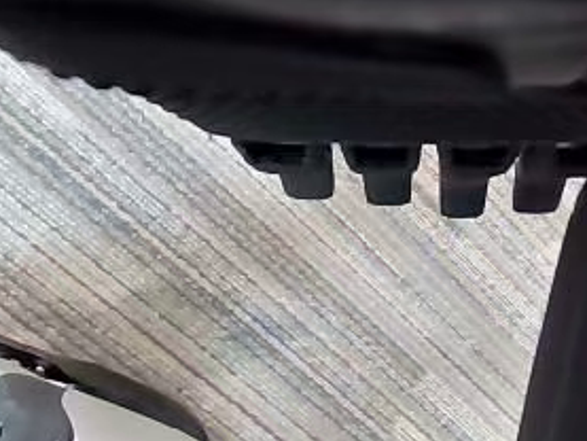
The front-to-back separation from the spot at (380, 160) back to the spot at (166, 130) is 14.7 in.
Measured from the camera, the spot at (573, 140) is 2.6 in away.
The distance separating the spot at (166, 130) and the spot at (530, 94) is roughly 17.6 in.
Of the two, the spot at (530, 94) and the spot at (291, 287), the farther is the spot at (291, 287).
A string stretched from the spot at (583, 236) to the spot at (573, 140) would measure 0.4 in.
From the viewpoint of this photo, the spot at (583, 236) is 2.6 in away.
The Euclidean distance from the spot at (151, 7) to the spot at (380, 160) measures 2.6 in.
